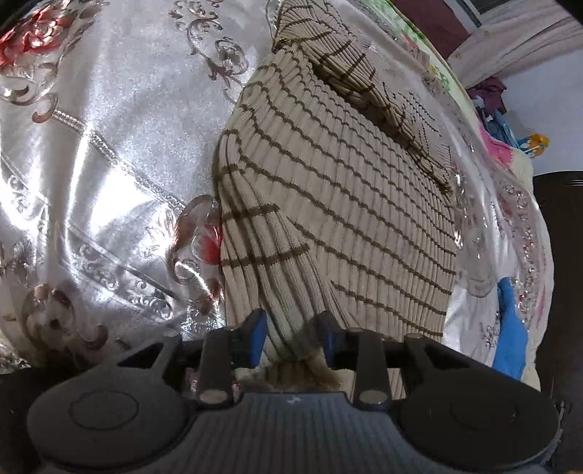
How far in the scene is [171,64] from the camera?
14.5cm

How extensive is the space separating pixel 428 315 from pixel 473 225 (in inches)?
13.11

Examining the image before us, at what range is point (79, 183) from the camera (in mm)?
108

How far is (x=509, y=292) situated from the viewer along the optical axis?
0.50 m

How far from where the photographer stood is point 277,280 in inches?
6.28

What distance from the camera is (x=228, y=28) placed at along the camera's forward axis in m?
0.18

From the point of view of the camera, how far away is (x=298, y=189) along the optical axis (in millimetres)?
199

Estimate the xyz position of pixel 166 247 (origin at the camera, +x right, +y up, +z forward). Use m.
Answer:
(-0.070, 0.003, 0.140)

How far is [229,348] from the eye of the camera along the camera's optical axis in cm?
8.7

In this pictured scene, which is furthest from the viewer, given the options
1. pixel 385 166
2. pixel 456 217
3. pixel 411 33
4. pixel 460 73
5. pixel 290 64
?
pixel 460 73

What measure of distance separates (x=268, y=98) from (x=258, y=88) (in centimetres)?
1.2

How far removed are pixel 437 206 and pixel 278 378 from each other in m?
0.33

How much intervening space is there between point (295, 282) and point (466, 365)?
0.353 feet

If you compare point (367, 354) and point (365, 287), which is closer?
point (367, 354)

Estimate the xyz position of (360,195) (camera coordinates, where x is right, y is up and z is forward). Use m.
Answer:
(0.063, 0.053, 0.241)

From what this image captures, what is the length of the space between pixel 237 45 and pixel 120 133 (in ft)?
0.47

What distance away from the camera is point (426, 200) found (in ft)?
1.07

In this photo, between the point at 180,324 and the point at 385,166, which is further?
the point at 385,166

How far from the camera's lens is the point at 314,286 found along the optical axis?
6.37 inches

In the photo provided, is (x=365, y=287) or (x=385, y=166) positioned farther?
(x=385, y=166)

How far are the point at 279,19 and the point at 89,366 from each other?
1.230 feet

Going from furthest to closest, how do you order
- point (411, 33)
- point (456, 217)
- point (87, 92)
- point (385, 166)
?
1. point (411, 33)
2. point (456, 217)
3. point (385, 166)
4. point (87, 92)

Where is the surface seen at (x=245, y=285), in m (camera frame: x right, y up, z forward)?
(-0.028, -0.020, 0.160)
